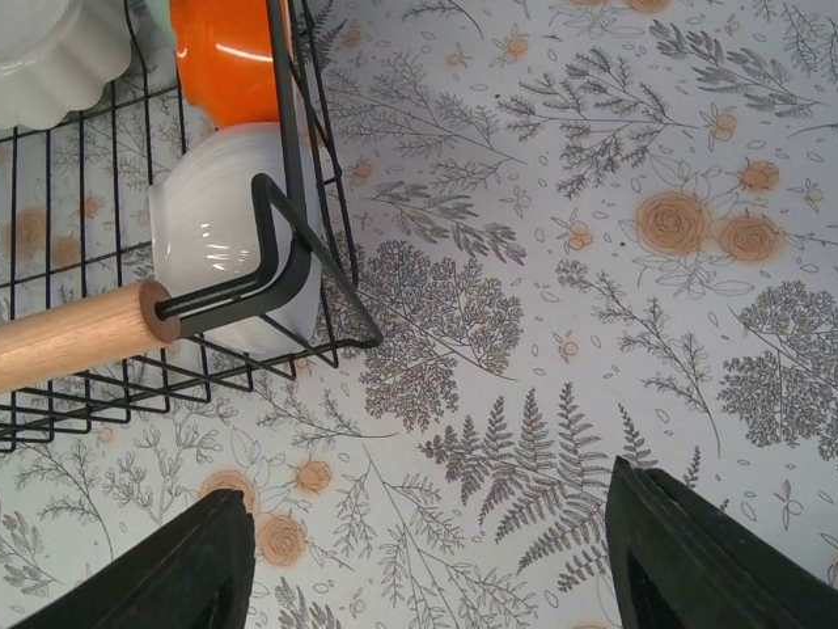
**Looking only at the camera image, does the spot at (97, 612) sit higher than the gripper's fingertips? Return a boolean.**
false

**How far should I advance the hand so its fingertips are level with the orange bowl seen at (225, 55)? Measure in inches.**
9.7

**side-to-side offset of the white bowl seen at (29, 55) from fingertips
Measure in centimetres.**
left 26.6

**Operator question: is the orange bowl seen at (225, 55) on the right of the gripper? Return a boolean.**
false

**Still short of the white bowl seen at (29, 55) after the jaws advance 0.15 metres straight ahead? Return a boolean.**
true

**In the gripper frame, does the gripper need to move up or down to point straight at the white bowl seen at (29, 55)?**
up

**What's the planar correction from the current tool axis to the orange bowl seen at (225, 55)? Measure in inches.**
left 4.2; up 2.8

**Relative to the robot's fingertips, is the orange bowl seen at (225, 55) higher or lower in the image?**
higher

